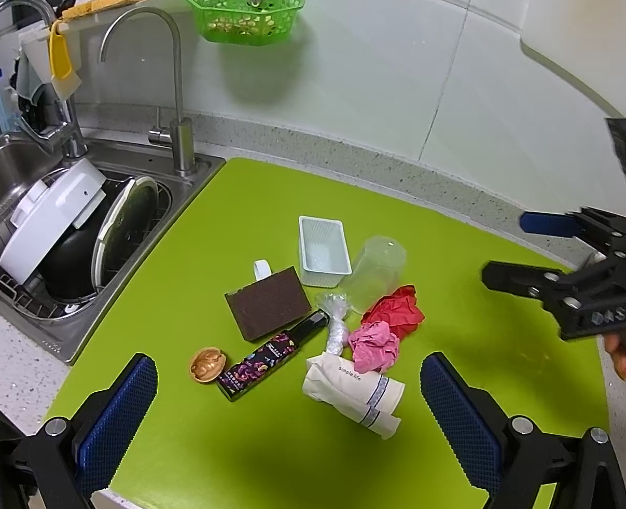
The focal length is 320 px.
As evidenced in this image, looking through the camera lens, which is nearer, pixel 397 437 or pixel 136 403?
pixel 136 403

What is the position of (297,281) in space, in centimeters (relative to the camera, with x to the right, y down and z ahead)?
(-1.5, 2.7, 31.3)

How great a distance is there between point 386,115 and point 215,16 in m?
0.29

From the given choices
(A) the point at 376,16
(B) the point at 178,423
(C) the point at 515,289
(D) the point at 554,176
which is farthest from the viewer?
(D) the point at 554,176

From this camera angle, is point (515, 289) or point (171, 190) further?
point (171, 190)

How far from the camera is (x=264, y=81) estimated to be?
0.46m

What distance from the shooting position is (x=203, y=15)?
0.30m

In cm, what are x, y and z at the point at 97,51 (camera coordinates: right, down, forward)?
(-42.9, -43.0, 44.2)

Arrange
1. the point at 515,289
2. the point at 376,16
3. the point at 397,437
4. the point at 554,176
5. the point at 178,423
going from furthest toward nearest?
the point at 554,176 → the point at 376,16 → the point at 397,437 → the point at 178,423 → the point at 515,289

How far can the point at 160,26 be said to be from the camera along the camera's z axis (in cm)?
40.3

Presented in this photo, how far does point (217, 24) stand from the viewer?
317mm

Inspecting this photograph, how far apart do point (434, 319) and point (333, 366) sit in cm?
15.1

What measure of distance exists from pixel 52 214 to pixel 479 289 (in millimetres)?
583

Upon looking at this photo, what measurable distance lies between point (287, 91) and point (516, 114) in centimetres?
36.4

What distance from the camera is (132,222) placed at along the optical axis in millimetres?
379

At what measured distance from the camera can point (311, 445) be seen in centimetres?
24.0

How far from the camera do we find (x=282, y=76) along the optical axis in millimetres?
445

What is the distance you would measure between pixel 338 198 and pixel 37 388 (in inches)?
18.64

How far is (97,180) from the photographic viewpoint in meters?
0.36

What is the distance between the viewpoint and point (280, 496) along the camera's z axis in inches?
8.04

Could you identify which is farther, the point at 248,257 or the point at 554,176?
the point at 554,176

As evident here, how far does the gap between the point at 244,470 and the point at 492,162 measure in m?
0.54

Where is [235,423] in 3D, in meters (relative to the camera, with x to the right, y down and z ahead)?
(-0.066, 0.147, 0.242)
